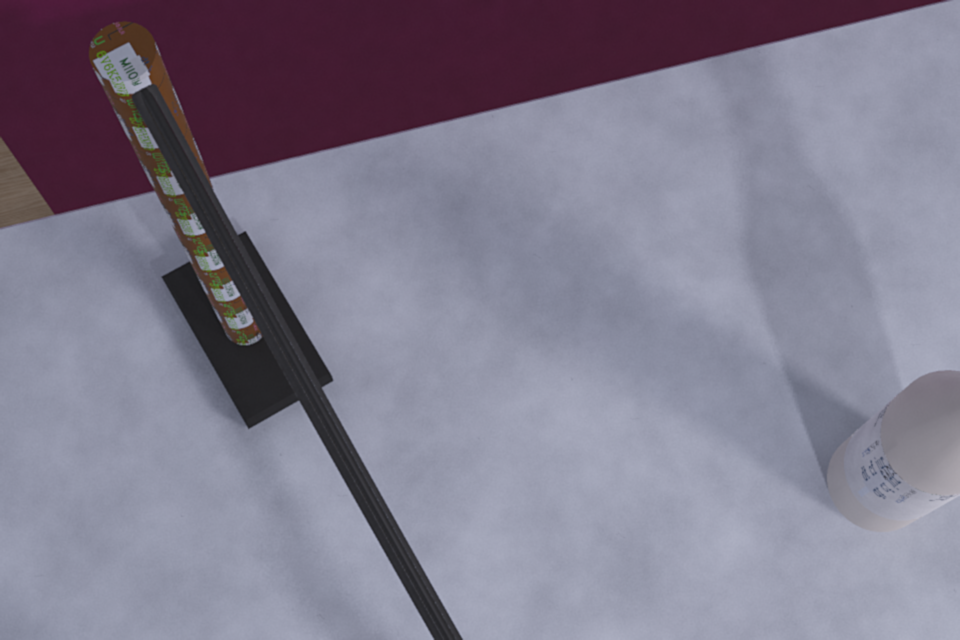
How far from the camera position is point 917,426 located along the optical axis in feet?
2.379

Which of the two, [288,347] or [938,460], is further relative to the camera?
[938,460]

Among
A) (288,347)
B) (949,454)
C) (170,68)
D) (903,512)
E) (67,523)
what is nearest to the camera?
(288,347)

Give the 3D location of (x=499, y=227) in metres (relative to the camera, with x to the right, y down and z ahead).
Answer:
(0.012, -0.057, 0.919)

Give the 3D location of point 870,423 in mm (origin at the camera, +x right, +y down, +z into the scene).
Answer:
(210, 56, 797)

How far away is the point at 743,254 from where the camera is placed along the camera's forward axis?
0.916m

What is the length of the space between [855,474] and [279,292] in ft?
1.147

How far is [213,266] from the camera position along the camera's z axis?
2.447ft

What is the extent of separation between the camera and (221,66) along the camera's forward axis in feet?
4.344

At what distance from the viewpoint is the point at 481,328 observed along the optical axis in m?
0.899

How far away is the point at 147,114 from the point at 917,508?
18.22 inches

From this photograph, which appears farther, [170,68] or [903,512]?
[170,68]

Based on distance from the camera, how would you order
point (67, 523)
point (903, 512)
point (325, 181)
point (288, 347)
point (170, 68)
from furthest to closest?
point (170, 68), point (325, 181), point (67, 523), point (903, 512), point (288, 347)

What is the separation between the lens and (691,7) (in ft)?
4.802

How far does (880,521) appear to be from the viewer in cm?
83.9

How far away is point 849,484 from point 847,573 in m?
0.061

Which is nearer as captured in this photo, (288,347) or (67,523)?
(288,347)

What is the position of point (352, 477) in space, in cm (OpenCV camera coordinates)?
(-5.2, 6.4, 60.2)

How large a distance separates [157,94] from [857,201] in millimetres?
512

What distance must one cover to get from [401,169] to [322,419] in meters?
0.360

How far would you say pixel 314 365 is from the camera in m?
0.875

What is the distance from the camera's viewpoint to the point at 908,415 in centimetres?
73.3

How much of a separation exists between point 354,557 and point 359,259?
0.183 metres
